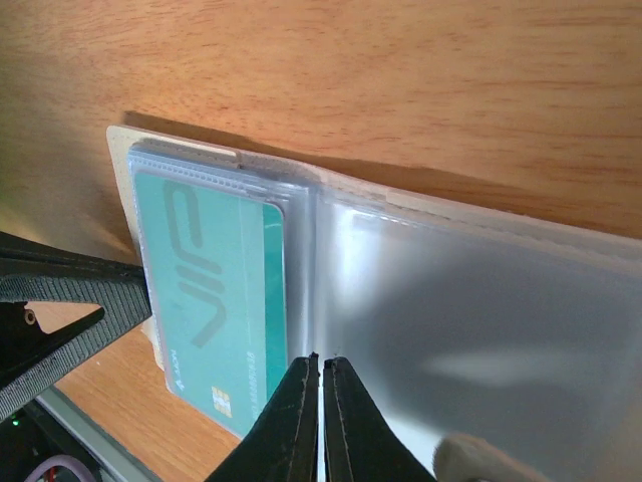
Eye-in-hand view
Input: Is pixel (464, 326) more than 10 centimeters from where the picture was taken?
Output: no
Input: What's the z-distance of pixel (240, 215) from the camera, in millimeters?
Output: 94 millimeters
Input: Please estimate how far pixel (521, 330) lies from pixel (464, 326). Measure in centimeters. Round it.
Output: 1 centimeter
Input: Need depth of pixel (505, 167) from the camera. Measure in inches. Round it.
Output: 3 inches
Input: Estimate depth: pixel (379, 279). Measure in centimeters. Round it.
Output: 8 centimeters
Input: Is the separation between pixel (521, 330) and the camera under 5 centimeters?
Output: no
